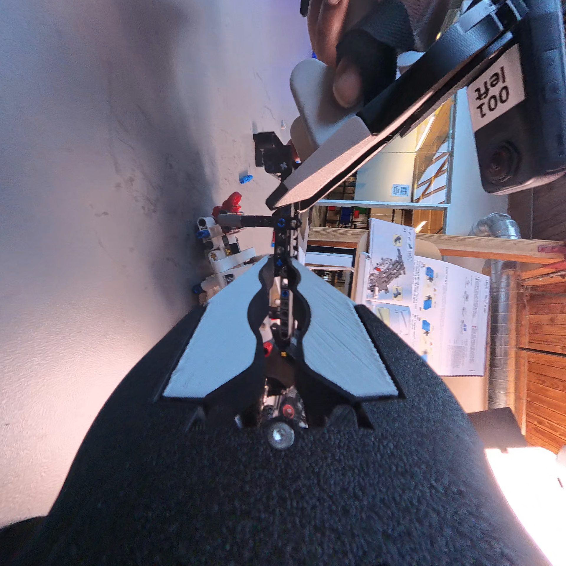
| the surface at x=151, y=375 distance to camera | 7 centimeters. |
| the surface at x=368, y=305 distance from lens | 54 centimeters. |
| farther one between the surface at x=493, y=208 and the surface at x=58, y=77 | The surface at x=493, y=208. |
